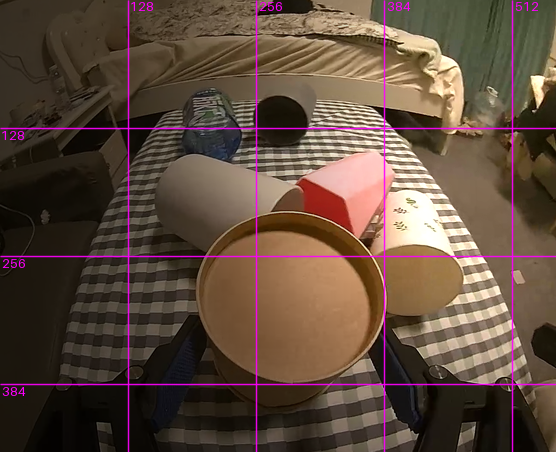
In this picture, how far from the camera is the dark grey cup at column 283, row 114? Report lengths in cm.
31
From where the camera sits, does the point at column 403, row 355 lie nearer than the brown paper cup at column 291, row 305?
Yes
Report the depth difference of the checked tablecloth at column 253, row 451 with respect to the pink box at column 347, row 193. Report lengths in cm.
-6
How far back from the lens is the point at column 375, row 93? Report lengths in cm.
111
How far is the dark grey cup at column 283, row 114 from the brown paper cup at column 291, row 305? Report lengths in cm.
27
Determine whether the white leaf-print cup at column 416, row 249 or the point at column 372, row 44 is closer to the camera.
white leaf-print cup at column 416, row 249
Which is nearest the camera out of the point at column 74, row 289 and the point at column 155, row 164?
point at column 155, row 164
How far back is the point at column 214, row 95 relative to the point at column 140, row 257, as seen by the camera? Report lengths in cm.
9
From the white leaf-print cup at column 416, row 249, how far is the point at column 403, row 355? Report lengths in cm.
8
